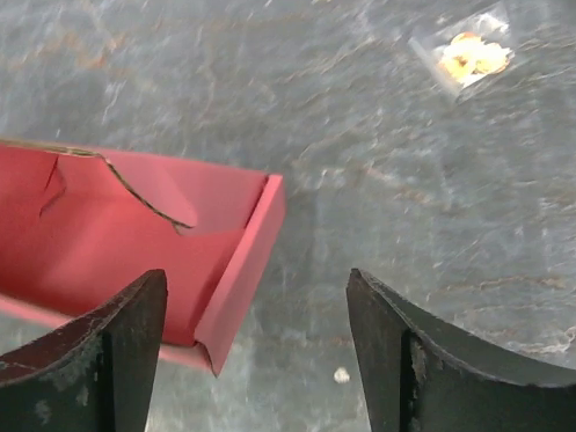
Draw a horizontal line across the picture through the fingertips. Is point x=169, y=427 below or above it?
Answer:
below
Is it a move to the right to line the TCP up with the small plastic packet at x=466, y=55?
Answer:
yes
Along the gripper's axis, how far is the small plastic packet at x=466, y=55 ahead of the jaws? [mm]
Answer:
135
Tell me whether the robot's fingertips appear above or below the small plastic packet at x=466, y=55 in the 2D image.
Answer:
below
